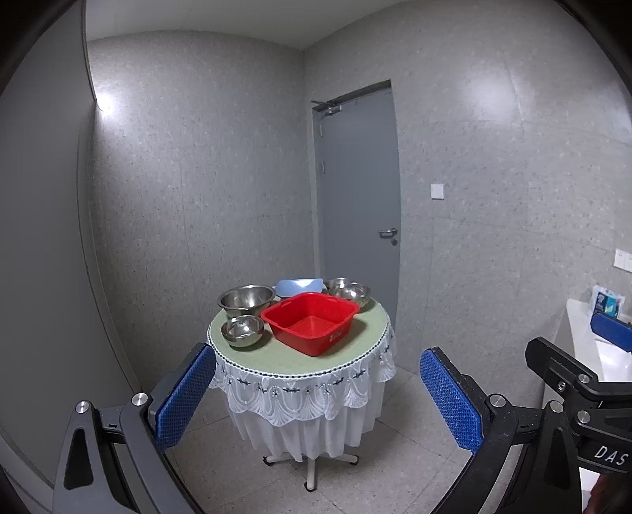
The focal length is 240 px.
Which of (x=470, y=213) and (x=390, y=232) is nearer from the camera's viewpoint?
(x=470, y=213)

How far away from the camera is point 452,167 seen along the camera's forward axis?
4.493 feet

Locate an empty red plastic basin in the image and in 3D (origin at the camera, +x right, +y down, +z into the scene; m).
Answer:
[312,322], at (-0.012, 0.210, 0.904)

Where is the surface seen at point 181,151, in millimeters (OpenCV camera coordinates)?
(-1004, -853, 1541)

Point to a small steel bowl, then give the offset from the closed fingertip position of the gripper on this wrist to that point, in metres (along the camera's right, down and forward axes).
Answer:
(242,330), offset (-0.249, 0.187, 0.674)

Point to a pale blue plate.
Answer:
(298, 287)

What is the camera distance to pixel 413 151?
1.585 m

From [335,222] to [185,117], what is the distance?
1699 millimetres

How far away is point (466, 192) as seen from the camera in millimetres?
1334

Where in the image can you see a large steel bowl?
(247,299)

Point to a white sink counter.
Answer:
(584,340)

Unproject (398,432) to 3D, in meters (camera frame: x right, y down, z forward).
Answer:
(0.517, 1.046, 1.244)

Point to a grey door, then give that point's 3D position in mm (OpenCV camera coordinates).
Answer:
(357, 190), at (372, -669, 2146)

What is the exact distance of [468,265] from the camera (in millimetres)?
1413

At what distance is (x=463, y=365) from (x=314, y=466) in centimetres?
124.7

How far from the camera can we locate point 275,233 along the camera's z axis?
7.494 feet

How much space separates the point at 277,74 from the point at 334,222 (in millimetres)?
1698

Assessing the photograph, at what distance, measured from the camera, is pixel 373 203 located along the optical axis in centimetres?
202.3

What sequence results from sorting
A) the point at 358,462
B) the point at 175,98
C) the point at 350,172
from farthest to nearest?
the point at 350,172, the point at 175,98, the point at 358,462

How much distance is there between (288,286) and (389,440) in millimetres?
1126

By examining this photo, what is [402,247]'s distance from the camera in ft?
6.033

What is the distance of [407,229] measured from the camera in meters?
1.772
